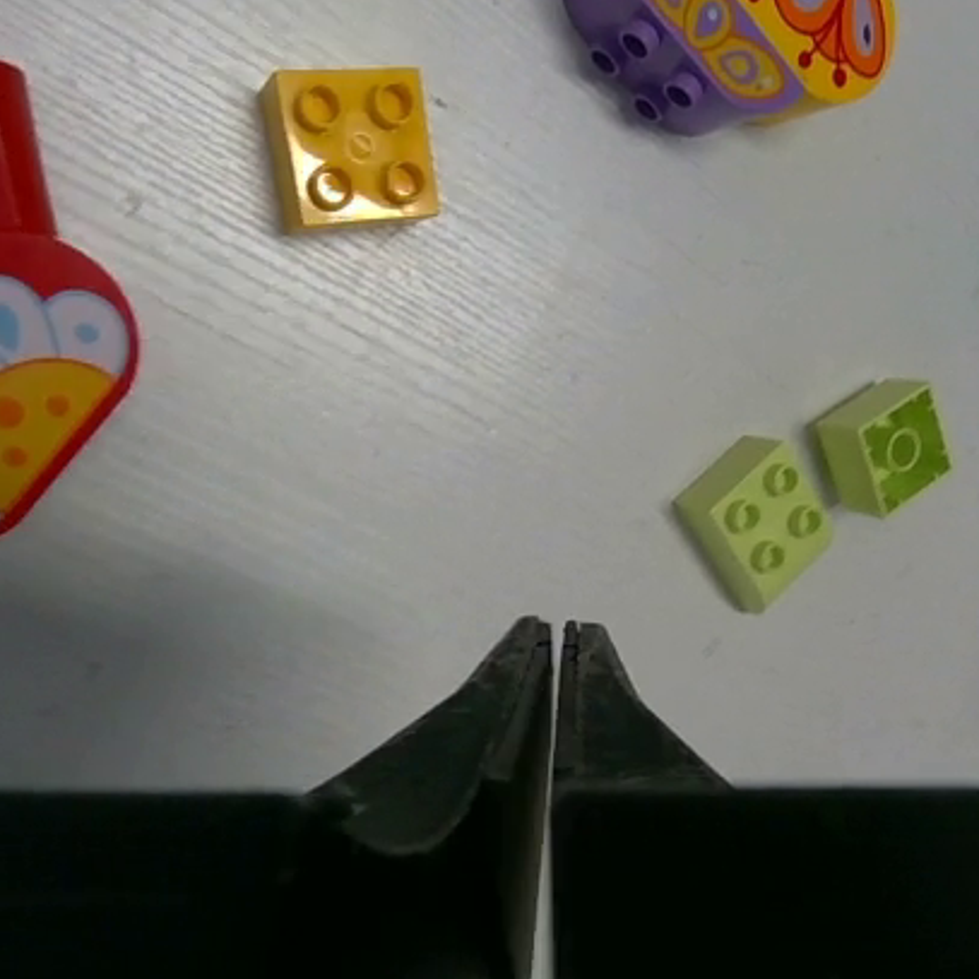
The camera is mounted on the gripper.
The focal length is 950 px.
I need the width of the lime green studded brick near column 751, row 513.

Around 3.7cm, I'd say.

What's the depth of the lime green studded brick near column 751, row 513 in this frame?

It's 26.9cm away.

